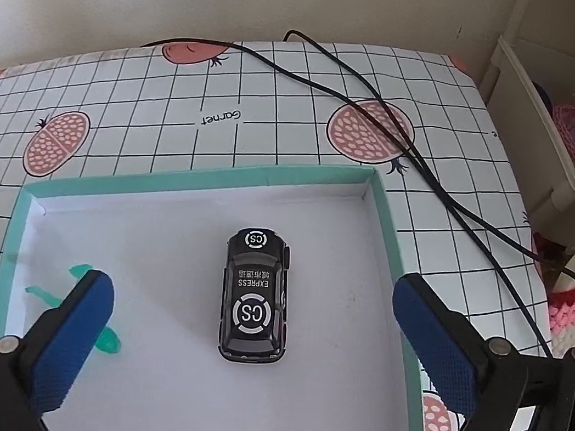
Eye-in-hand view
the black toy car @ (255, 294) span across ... 0.031 metres
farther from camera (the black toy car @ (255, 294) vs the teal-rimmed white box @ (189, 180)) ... The teal-rimmed white box
